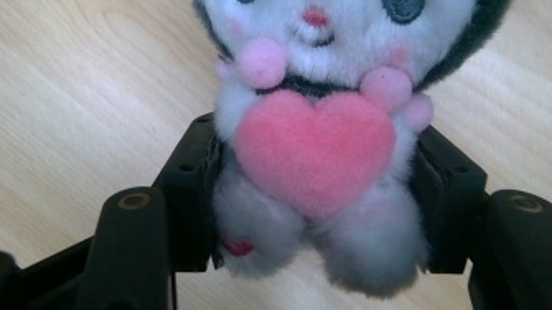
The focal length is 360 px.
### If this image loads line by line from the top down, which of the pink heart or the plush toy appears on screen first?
The plush toy

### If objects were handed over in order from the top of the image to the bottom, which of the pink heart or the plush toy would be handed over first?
The plush toy

